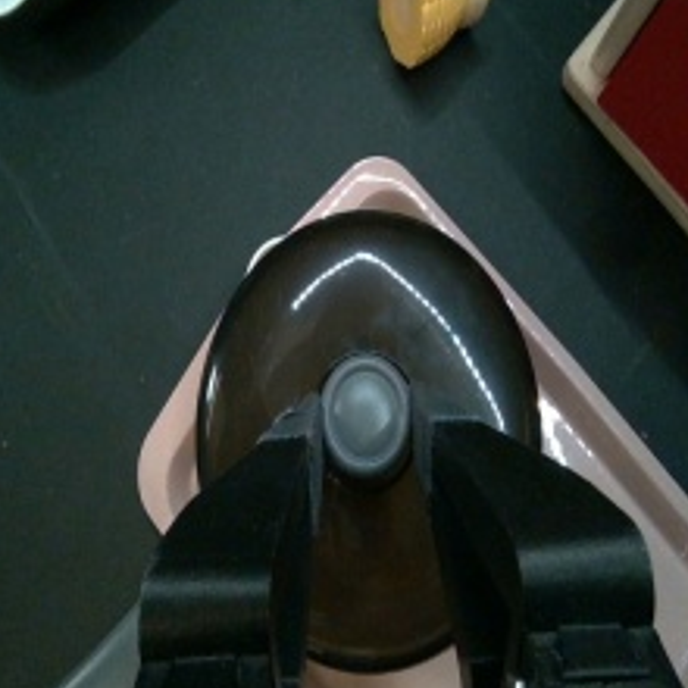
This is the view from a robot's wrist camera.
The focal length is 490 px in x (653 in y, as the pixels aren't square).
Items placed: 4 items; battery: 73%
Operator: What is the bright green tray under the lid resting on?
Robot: The tray is pale pink, not green, and it rests on a black surface.
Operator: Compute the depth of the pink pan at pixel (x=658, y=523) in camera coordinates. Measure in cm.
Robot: Looking through the camera, the pink pan at pixel (x=658, y=523) is about 20.1 cm away.
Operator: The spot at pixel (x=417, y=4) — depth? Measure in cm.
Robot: The distance from the camera to the spot at pixel (x=417, y=4) is 20.4 cm.
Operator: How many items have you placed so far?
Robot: I have placed 4 items so far.
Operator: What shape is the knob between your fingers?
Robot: Round, with a flattish top
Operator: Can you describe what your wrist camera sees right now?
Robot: My black gripper fingers are on either side of the knob of a dark, shiny lid, which sits over a pale pink tray on a black surface. Near the top there is part of a yellow object, and at the upper right is the corner of something red with a pale, wood-like border.
